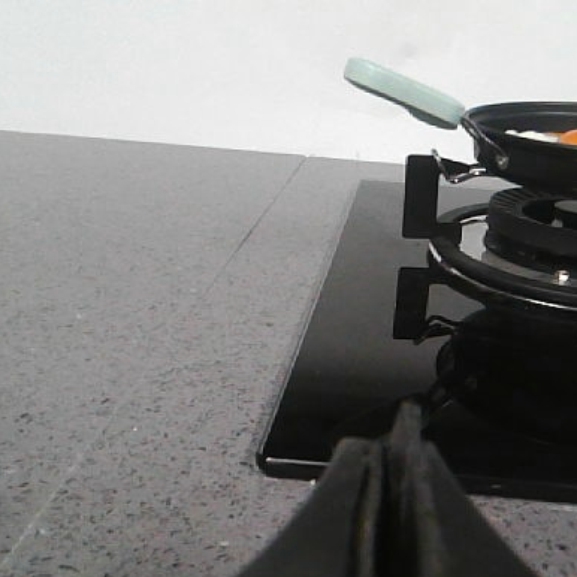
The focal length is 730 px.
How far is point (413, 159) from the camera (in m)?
0.420
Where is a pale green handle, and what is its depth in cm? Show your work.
Position in the image: (431, 105)
Opposite edges: (347, 64), (460, 120)
Apparent span = sqrt((460 - 347)^2 + (120 - 64)^2) = 126 px
True span ≈ 6.2 cm
Distance from the camera = focal length * true span / apparent span = 730 * 6.2 / 126 = 35.9 cm
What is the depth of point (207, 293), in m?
0.387
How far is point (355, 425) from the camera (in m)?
0.273
